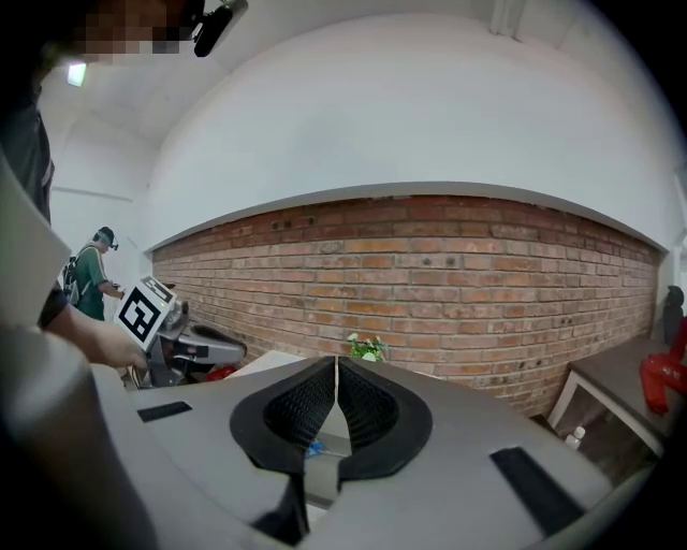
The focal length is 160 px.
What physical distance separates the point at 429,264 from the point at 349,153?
0.468 meters

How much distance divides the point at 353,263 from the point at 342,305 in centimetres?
17.1

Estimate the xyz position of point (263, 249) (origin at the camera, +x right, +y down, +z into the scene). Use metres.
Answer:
(-0.382, -0.126, 0.751)

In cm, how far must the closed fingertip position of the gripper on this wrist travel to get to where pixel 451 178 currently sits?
53.2

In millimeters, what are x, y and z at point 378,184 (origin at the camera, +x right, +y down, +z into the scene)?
(111, -271, 441)

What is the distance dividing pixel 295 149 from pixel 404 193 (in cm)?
43.5

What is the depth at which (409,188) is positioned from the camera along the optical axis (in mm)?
450

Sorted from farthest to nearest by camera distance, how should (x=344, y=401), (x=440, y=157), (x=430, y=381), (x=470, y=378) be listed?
1. (x=470, y=378)
2. (x=440, y=157)
3. (x=344, y=401)
4. (x=430, y=381)

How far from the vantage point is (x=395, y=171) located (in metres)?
0.419

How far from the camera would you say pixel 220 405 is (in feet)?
0.148

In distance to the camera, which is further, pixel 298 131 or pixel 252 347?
pixel 252 347

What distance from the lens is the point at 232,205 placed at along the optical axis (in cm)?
62.5

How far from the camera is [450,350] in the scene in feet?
1.685

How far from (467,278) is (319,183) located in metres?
0.609

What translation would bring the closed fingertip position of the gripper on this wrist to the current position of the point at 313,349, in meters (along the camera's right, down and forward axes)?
(-0.115, 0.281, 0.579)

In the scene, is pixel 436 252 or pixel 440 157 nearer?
pixel 440 157

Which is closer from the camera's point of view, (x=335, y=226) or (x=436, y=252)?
(x=436, y=252)

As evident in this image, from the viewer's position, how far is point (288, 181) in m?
0.528

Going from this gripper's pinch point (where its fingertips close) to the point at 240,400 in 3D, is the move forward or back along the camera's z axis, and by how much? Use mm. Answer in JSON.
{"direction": "back", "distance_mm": 55}

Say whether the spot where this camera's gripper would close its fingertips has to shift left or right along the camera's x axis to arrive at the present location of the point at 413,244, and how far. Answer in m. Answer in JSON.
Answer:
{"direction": "right", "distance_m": 0.267}

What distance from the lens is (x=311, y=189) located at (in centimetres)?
50.1

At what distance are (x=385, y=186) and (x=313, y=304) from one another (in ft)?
1.706

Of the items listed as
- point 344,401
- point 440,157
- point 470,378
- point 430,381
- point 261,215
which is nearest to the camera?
point 430,381

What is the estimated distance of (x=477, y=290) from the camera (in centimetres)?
48.1

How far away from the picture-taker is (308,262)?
2.216 feet

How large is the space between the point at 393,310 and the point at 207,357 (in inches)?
21.79

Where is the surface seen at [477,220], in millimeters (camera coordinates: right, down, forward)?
(491, -197, 469)
